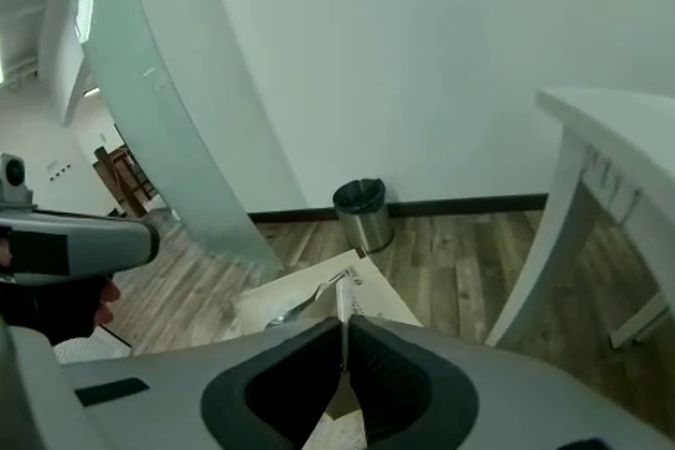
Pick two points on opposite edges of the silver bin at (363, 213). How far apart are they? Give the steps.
Actual size ≈ 22.0 cm
Edges: (340, 220), (388, 213)
Size in pixels = √((388 - 340)² + (220 - 213)²) = 49 px
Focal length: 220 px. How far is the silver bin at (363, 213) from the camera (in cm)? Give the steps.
Depth = focal length · actual size / size in pixels = 220 · 22.0 / 49 = 98.8 cm
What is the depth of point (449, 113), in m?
0.827
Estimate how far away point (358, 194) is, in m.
1.098
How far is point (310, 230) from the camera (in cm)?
135.0
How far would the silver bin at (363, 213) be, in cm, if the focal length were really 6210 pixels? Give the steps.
Depth = focal length · actual size / size in pixels = 6210 · 22.0 / 49 = 2788.2 cm
